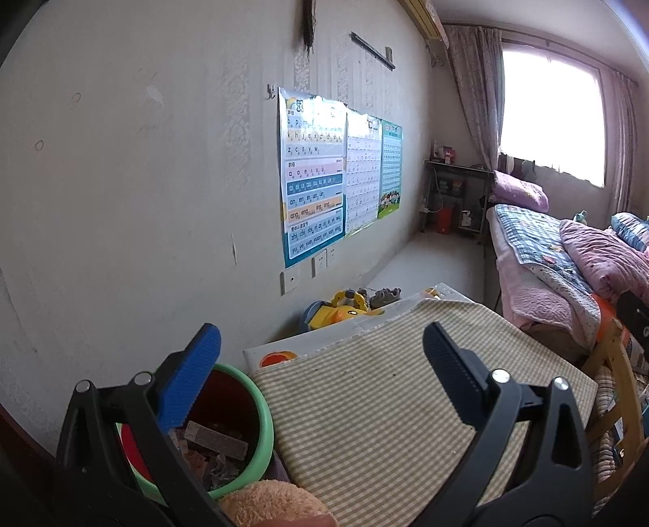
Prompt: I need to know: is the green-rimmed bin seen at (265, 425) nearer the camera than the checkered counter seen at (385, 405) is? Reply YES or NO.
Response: YES

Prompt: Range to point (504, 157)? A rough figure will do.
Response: 1.96 meters

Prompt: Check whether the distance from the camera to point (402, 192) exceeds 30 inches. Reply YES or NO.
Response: YES

